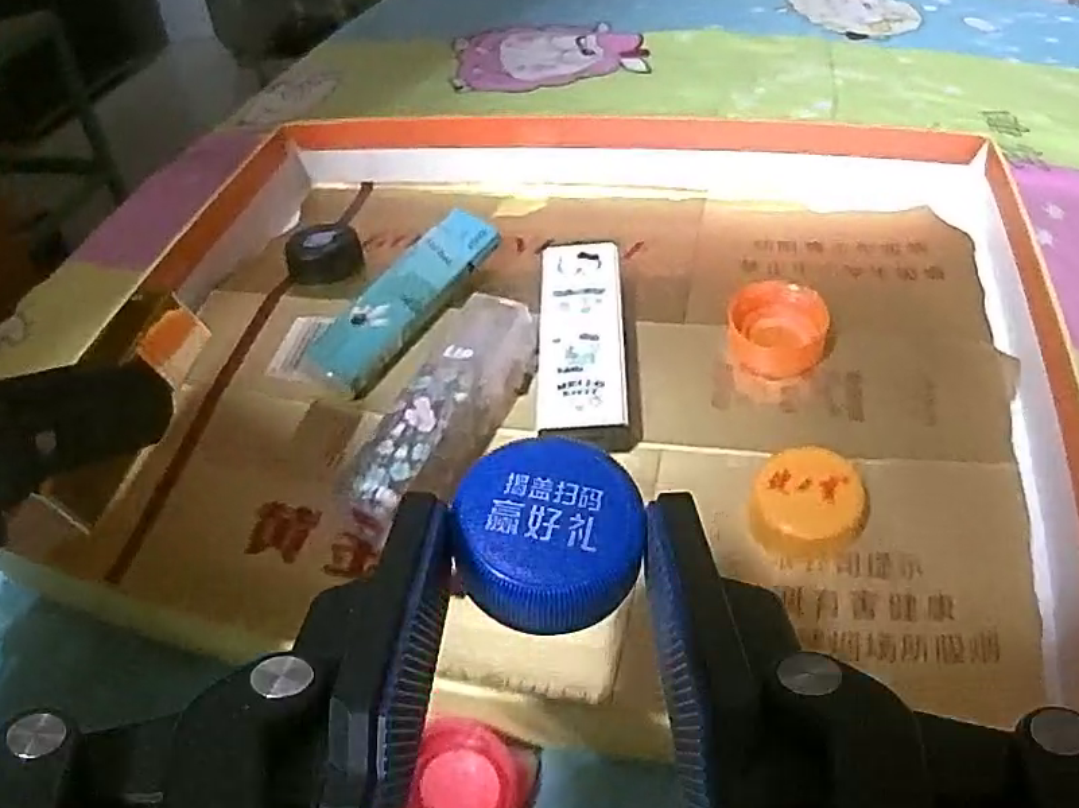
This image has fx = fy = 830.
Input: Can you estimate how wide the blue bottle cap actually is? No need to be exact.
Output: 27 millimeters
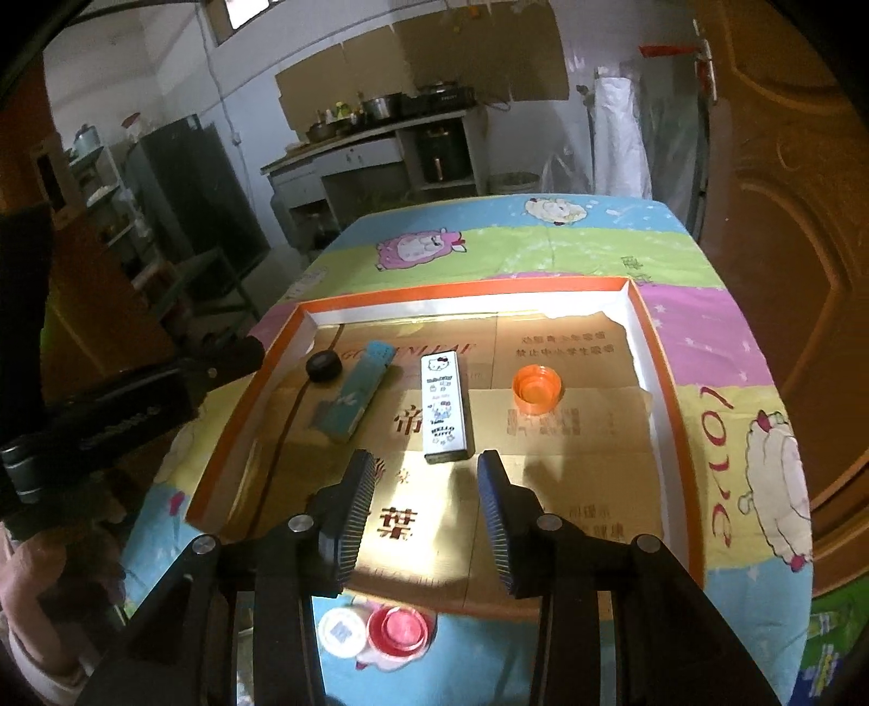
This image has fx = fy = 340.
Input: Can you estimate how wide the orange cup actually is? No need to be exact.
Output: 30 millimeters
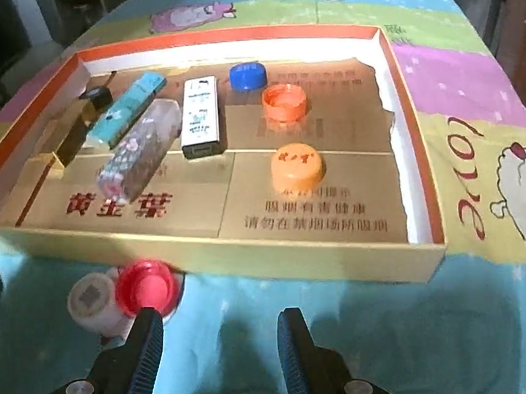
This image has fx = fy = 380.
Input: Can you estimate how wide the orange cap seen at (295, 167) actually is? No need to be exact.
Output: 30 millimeters
